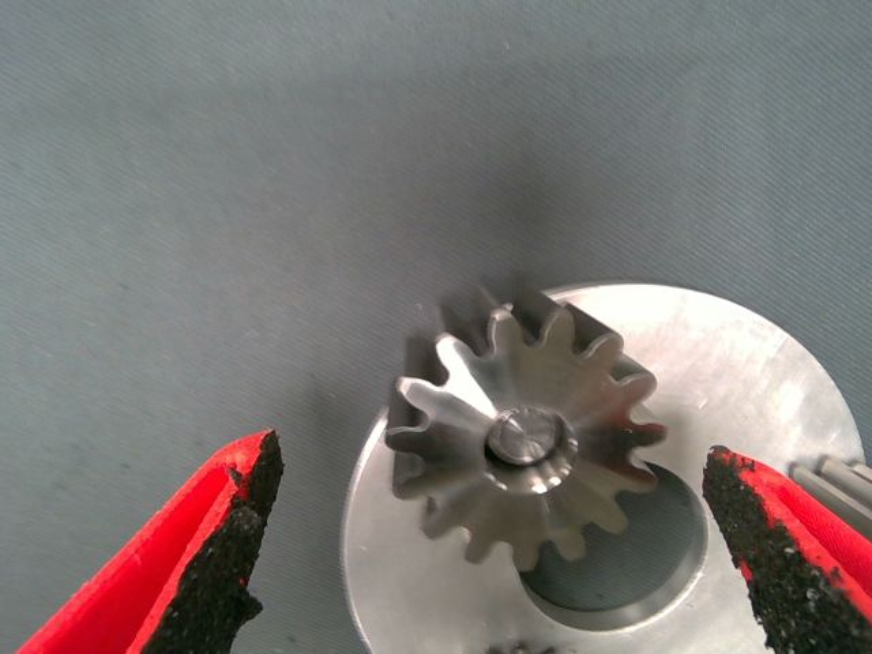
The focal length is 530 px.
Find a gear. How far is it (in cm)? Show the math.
Position in the image: (525, 439)
Opposite edges: (422, 525), (621, 356)
Apparent span = sqrt((621 - 422)**2 + (525 - 356)**2) = 261 px
Real span ~ 4.7 cm
Depth = focal length * real span / apparent span = 530 * 4.7 / 261 = 9.5 cm
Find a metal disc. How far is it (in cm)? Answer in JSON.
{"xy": [740, 387], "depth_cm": 13.1}
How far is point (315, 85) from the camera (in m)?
0.114
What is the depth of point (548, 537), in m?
0.098
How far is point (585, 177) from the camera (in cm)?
12.3
